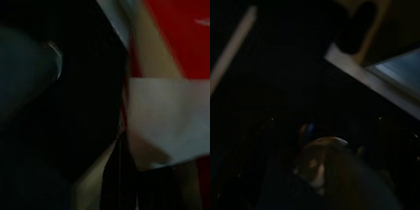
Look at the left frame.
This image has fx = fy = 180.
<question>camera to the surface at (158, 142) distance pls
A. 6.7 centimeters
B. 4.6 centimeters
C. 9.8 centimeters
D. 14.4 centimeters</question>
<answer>A</answer>
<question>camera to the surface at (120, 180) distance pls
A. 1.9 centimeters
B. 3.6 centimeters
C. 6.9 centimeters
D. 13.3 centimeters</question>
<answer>C</answer>
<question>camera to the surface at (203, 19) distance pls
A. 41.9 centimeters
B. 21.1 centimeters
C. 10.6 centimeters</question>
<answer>C</answer>
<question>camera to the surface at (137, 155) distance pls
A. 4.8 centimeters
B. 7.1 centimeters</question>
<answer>B</answer>
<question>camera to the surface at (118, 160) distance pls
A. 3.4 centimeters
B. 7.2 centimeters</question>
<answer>B</answer>
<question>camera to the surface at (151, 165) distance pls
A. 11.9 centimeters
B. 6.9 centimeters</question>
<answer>B</answer>
